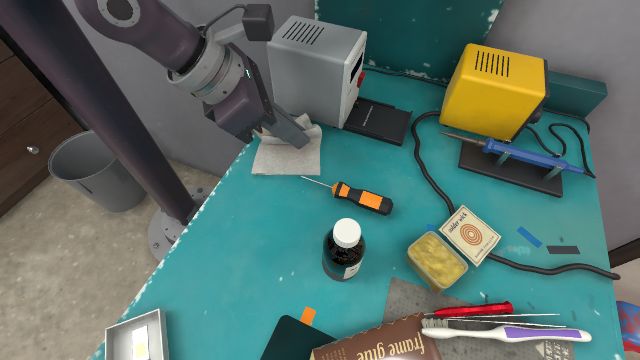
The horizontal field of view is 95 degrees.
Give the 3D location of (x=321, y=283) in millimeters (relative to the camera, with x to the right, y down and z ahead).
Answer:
(2, 119, 338)

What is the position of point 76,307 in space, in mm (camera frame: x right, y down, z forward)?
(-846, 443, 1022)

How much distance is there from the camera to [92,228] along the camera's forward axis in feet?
3.910

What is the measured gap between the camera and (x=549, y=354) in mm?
299

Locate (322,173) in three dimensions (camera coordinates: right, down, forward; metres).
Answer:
(0.004, -0.009, 0.427)

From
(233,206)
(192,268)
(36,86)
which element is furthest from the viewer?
(36,86)

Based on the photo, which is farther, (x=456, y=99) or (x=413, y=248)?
(x=456, y=99)

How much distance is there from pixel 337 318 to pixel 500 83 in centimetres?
36.6

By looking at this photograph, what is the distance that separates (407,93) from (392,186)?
0.686 feet

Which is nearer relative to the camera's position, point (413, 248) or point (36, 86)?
point (413, 248)

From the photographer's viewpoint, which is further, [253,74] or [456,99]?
[456,99]

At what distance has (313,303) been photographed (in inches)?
12.80

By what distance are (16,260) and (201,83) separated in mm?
1378

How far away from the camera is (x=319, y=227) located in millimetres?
378

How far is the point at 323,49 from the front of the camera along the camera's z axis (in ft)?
1.269

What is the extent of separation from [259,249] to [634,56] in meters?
0.616

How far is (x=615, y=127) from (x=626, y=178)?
145 mm

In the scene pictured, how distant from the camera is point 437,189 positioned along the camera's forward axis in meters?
0.406

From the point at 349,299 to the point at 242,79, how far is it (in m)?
0.267

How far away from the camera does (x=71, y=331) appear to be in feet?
3.215

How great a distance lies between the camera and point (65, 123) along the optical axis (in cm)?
130.0

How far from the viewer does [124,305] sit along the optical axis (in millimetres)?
1028

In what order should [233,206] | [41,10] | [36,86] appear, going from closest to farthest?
[233,206], [41,10], [36,86]
